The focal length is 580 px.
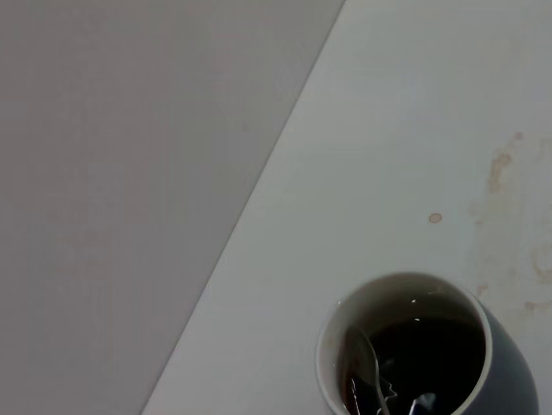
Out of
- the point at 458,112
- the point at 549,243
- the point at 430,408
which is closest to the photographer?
the point at 430,408

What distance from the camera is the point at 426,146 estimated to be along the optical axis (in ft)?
1.46

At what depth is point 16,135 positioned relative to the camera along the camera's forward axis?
0.33m

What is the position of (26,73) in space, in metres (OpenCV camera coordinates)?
(-0.141, -0.076, 0.333)

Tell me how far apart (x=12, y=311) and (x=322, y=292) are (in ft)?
0.65

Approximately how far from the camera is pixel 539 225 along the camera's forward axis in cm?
36.1

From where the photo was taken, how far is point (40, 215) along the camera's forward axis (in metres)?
0.34

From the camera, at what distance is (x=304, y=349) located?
39.4cm

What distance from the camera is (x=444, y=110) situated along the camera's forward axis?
1.504 feet

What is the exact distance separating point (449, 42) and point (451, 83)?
51mm

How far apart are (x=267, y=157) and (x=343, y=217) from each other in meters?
0.12

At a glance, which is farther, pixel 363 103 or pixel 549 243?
pixel 363 103

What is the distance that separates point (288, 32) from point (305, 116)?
0.263 ft

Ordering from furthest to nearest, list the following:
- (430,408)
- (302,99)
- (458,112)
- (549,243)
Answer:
(302,99) → (458,112) → (549,243) → (430,408)

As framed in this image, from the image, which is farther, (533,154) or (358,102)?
(358,102)

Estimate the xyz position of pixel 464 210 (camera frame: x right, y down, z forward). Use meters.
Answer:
(0.126, 0.002, 0.394)

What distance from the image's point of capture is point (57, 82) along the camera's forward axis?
1.148 ft

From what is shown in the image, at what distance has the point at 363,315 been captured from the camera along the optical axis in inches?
12.38

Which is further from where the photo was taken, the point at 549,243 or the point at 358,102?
the point at 358,102

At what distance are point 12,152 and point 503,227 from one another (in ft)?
0.97

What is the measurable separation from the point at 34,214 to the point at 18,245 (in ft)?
0.06

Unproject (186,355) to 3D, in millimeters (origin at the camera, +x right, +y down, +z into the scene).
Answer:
(-67, 111, 439)

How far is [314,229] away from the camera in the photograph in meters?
0.45
